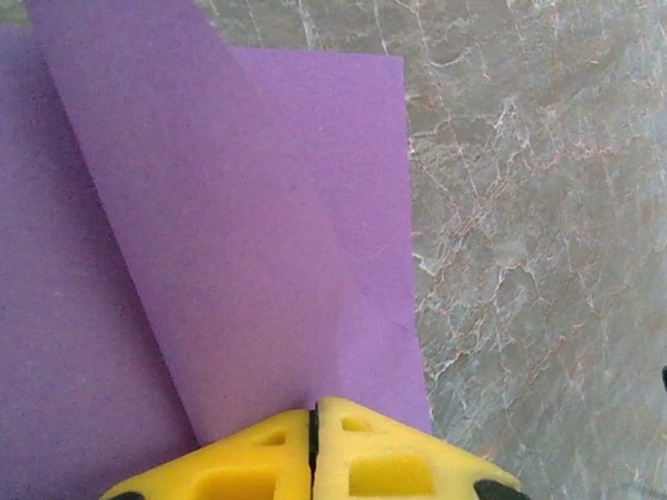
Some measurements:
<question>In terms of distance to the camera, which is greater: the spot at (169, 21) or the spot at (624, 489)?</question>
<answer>spot at (624, 489)</answer>
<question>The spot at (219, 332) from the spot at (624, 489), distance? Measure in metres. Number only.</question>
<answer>0.208</answer>
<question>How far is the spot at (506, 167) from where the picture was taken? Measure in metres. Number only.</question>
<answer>0.145</answer>
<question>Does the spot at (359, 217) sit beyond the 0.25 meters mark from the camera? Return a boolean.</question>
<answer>false</answer>
